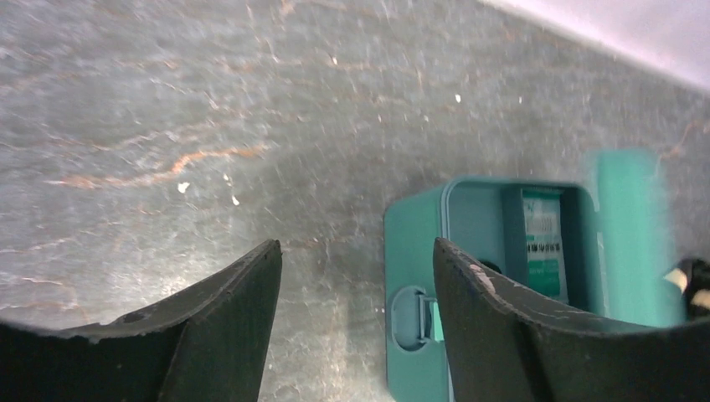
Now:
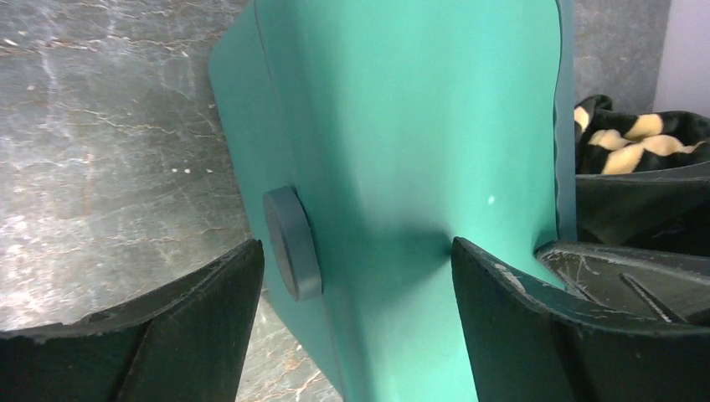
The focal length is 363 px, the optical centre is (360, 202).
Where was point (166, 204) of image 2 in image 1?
[370, 331]
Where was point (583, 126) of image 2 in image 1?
[682, 286]
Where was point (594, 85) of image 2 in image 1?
[689, 249]
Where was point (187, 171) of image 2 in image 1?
[383, 311]
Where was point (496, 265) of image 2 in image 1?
on the gripper
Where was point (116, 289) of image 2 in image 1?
[337, 385]
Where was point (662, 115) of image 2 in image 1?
out of view
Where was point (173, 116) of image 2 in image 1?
[380, 277]
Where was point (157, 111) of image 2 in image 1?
[372, 274]
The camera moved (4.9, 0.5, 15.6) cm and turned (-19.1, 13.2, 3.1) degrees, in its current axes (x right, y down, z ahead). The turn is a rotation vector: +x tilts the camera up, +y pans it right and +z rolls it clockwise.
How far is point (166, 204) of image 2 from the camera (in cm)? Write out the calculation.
Same point in image 1: (370, 331)
Lens distortion: small
Without the rotation = (370, 331) rotated by (19.1, -13.2, -3.1) degrees = (290, 207)
Shift in x = 290 - 166 = 124 px
Pixels from centre = 290 - 360 = -70 px
Depth = (focal length · move right - pixels from centre · move ahead) / shift = (363 · 4.9 - (-70) · 15.6) / 124 = (1778.7 - (-1092)) / 124 = 2870.7 / 124 = 23.2 cm
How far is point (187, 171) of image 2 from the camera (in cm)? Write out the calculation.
Same point in image 1: (383, 311)
Lens distortion: small
Without the rotation = (383, 311) rotated by (19.1, -13.2, -3.1) degrees = (301, 188)
Shift in x = 301 - 187 = 114 px
Pixels from centre = 301 - 360 = -59 px
Depth = (focal length · move right - pixels from centre · move ahead) / shift = (363 · 4.9 - (-59) · 15.6) / 114 = (1778.7 - (-920.4)) / 114 = 2699.1 / 114 = 23.7 cm
